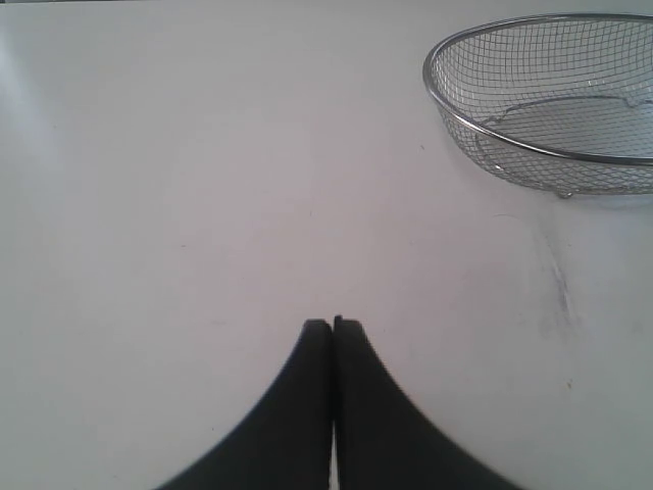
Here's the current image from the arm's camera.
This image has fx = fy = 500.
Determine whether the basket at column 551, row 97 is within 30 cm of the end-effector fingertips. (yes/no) No.
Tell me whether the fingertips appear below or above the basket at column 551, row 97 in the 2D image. Below.
